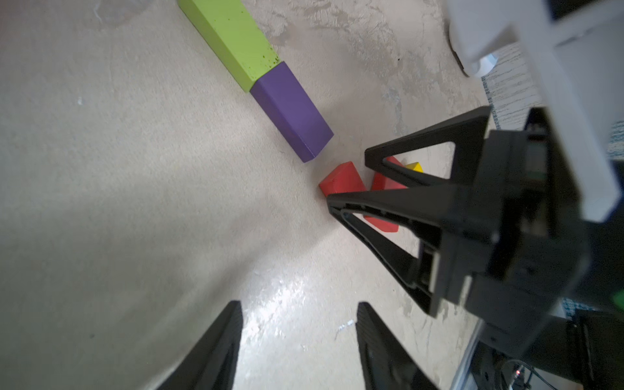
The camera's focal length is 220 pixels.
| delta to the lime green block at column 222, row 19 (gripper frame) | 49 millimeters to the left / 114 millimeters up / 98 millimeters forward |
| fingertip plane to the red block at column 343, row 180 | 89 millimeters |
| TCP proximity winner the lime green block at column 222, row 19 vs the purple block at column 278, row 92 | The purple block |
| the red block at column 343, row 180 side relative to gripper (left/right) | Right |
